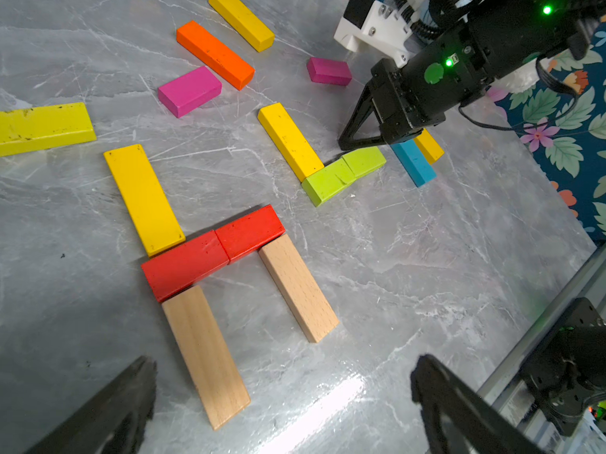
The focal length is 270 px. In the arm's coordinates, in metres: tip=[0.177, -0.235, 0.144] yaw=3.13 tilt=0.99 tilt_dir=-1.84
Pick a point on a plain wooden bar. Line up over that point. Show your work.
Plain wooden bar: at (204, 355)
Going straight down, the gripper lands at: (232, 365)
Gap right in the picture ≈ -0.021 m
Gap up in the picture ≈ 0.006 m
Picture right, in the arm's axes = (cos(yaw), sin(yaw)) = (cos(3.13), sin(3.13)) = (-1.000, 0.012)
Picture up, in the arm's axes = (-sin(yaw), cos(yaw)) = (-0.012, -1.000)
Move = gap right × picture right + gap up × picture up = -0.021 × (-1.000, 0.012) + 0.006 × (-0.012, -1.000) = (0.021, -0.006) m
New position = tip + move = (0.177, -0.235) + (0.021, -0.006) = (0.198, -0.241) m
Length of the move = √(0.021² + (-0.006)²) = 0.022 m
Lined up before the move (within 0.02 m)? 0.022 ≥ 0.02, so no
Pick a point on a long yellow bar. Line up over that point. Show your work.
Long yellow bar: at (288, 141)
Going straight down, the gripper lands at: (232, 365)
Gap right in the picture ≈ 0.040 m
Gap up in the picture ≈ 0.205 m
Picture right, in the arm's axes = (cos(yaw), sin(yaw)) = (cos(3.13), sin(3.13)) = (-1.000, 0.012)
Picture up, in the arm's axes = (-sin(yaw), cos(yaw)) = (-0.012, -1.000)
Move = gap right × picture right + gap up × picture up = 0.040 × (-1.000, 0.012) + 0.205 × (-0.012, -1.000) = (-0.042, -0.205) m
New position = tip + move = (0.177, -0.235) + (-0.042, -0.205) = (0.135, -0.440) m
Length of the move = √((-0.042)² + (-0.205)²) = 0.209 m
Lined up before the move (within 0.02 m)? 0.209 ≥ 0.02, so no
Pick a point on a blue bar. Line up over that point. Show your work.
Blue bar: at (413, 163)
Going straight down, the gripper lands at: (232, 365)
Gap right in the picture ≈ 0.217 m
Gap up in the picture ≈ 0.223 m
Picture right, in the arm's axes = (cos(yaw), sin(yaw)) = (cos(3.13), sin(3.13)) = (-1.000, 0.012)
Picture up, in the arm's axes = (-sin(yaw), cos(yaw)) = (-0.012, -1.000)
Move = gap right × picture right + gap up × picture up = 0.217 × (-1.000, 0.012) + 0.223 × (-0.012, -1.000) = (-0.220, -0.220) m
New position = tip + move = (0.177, -0.235) + (-0.220, -0.220) = (-0.043, -0.455) m
Length of the move = √((-0.220)² + (-0.220)²) = 0.311 m
Lined up before the move (within 0.02 m)? 0.311 ≥ 0.02, so no
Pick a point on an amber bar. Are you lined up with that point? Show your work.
Amber bar: at (430, 147)
Going straight down, the gripper lands at: (232, 365)
Gap right in the picture ≈ 0.257 m
Gap up in the picture ≈ 0.259 m
Picture right, in the arm's axes = (cos(yaw), sin(yaw)) = (cos(3.13), sin(3.13)) = (-1.000, 0.012)
Picture up, in the arm's axes = (-sin(yaw), cos(yaw)) = (-0.012, -1.000)
Move = gap right × picture right + gap up × picture up = 0.257 × (-1.000, 0.012) + 0.259 × (-0.012, -1.000) = (-0.260, -0.256) m
New position = tip + move = (0.177, -0.235) + (-0.260, -0.256) = (-0.083, -0.491) m
Length of the move = √((-0.260)² + (-0.256)²) = 0.365 m
Lined up (within 0.02 m)? 0.365 ≥ 0.02, so no
